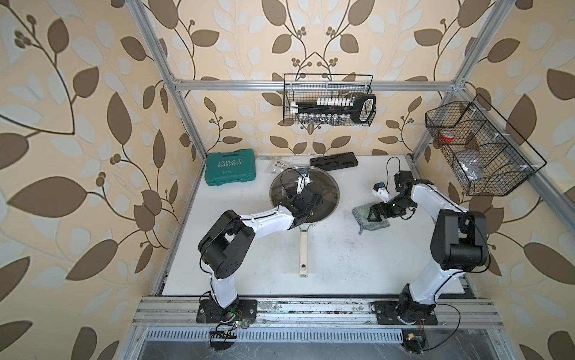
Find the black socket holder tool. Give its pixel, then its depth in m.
(358, 108), 0.851 m
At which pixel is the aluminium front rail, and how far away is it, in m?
(153, 311), 0.765 m
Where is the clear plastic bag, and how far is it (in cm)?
(473, 169), 73.7 cm
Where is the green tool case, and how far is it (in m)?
(239, 164), 1.125 m
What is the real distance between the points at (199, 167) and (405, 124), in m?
1.120
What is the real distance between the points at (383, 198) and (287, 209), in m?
0.421
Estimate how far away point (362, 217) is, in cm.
96.5
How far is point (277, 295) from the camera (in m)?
0.803
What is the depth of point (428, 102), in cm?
101.1
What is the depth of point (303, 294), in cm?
80.1
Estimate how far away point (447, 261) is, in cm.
49.4
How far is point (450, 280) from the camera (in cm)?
54.3
